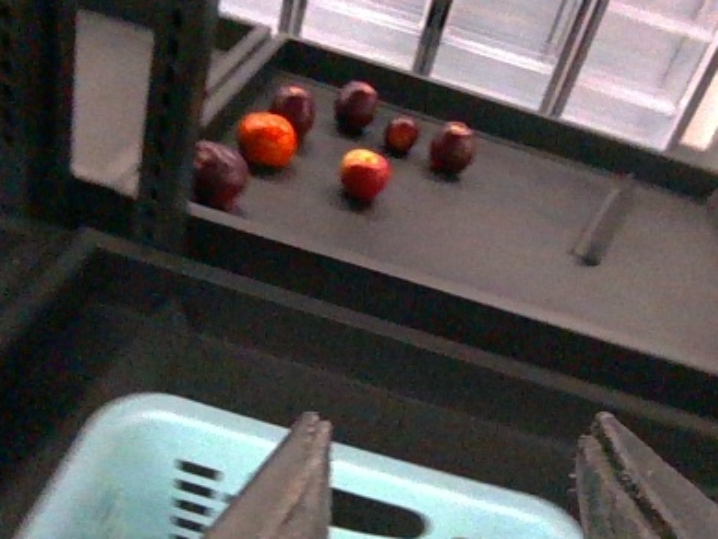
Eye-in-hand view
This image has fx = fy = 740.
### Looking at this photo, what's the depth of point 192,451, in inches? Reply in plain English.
Point 192,451 lies at roughly 16.7 in from the camera.

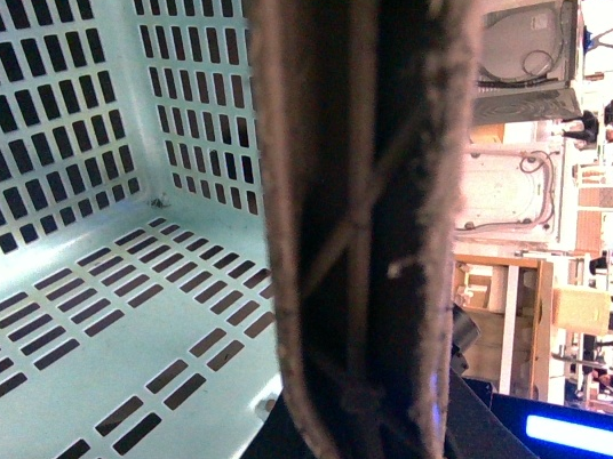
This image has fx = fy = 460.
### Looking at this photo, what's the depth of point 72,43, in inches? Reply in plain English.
Point 72,43 lies at roughly 6.1 in from the camera.

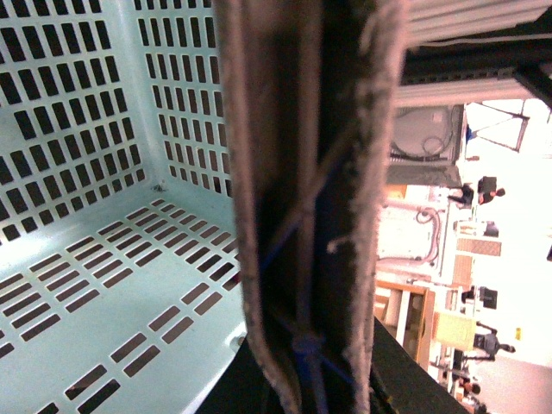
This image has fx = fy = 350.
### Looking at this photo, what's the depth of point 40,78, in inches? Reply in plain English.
Point 40,78 lies at roughly 5.4 in from the camera.

